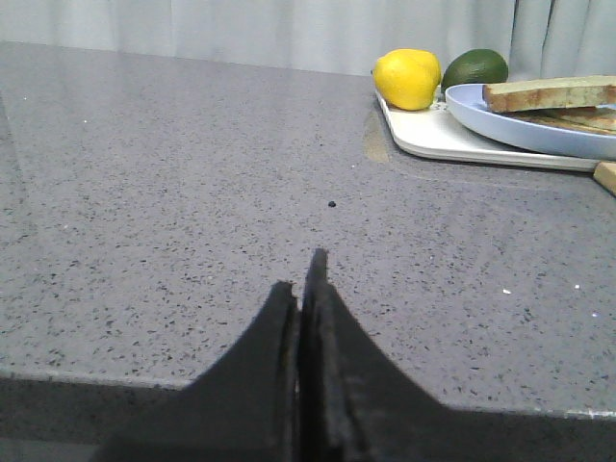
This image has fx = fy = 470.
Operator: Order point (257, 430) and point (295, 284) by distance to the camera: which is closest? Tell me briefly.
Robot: Should be point (257, 430).
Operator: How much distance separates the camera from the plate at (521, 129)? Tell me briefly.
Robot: The depth is 41.8 centimetres.
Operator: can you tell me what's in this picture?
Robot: a speckled grey countertop with a dark gripper tip at the bottom, and a white board, a dish of bread-like food and a couple of rounded items at the back right.
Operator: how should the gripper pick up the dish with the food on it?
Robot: grip the rim gently, keep it level
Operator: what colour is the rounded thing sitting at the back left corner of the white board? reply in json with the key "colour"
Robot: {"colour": "yellow"}
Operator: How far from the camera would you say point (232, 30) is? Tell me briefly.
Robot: Roughly 70.6 centimetres.
